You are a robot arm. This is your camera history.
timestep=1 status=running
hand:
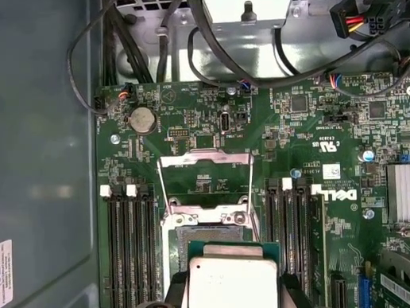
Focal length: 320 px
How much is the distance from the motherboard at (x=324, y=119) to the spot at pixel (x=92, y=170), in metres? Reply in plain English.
It's about 0.186 m.
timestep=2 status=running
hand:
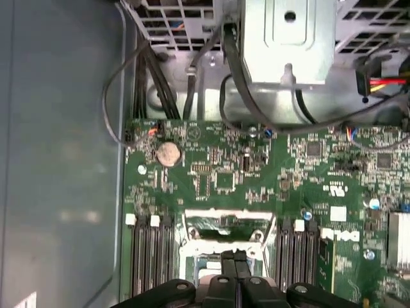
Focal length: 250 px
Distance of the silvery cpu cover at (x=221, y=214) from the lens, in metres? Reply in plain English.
Estimated at 0.218 m.
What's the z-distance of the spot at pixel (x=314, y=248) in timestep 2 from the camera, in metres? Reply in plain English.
0.207 m.
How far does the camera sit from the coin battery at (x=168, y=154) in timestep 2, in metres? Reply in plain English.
Somewhere near 0.215 m.
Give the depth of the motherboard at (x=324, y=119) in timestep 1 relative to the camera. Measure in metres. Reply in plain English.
Roughly 0.244 m from the viewpoint.
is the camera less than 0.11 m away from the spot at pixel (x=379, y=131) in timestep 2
no
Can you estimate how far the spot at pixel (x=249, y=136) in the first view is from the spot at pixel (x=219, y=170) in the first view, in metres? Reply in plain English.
Straight line: 0.036 m.
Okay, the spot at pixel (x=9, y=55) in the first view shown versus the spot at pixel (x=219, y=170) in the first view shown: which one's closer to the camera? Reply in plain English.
It's the spot at pixel (x=9, y=55) in the first view shown.
